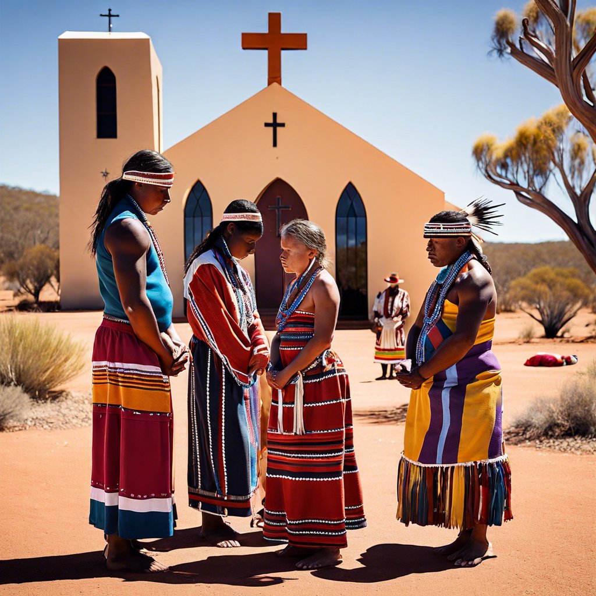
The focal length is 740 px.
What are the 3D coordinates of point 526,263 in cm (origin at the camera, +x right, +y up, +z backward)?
(1574, 235, -5097)

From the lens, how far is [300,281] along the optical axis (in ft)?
14.3

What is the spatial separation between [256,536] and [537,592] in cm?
180

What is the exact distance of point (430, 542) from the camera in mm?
4777

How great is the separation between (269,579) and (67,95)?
2521 centimetres

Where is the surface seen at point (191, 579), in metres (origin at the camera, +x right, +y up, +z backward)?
(-0.58, -1.53, -4.01)

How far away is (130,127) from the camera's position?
2655cm

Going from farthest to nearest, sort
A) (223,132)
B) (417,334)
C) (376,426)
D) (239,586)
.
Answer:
1. (223,132)
2. (376,426)
3. (417,334)
4. (239,586)

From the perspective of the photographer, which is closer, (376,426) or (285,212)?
(376,426)

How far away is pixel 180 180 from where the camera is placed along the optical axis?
24031mm

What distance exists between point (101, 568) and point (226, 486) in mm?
831

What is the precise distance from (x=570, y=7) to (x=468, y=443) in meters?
7.08

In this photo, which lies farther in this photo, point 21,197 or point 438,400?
point 21,197

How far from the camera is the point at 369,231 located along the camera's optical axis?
80.0 ft

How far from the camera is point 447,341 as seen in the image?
13.9 feet

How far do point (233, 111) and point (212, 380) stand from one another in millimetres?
20578

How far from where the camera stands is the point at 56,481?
6.33 m

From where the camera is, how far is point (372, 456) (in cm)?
730

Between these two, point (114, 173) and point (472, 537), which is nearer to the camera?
point (472, 537)

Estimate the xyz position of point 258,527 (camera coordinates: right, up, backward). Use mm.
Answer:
(-272, -1567, -5047)

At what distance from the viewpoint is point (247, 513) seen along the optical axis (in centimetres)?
448

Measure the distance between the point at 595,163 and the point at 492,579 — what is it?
17546 mm

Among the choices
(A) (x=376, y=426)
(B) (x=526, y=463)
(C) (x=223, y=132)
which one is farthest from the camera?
(C) (x=223, y=132)
